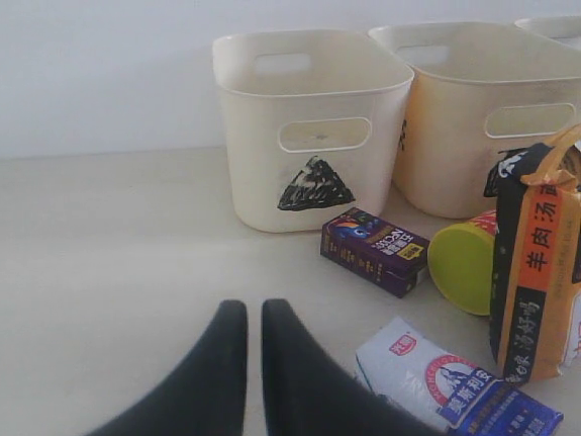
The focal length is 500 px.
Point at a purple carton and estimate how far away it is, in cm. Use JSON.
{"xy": [377, 250], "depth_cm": 40.1}
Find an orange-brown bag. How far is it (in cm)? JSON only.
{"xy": [537, 252], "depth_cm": 26.5}
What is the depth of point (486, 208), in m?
0.485
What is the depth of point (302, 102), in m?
0.401
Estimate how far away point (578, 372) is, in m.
0.332
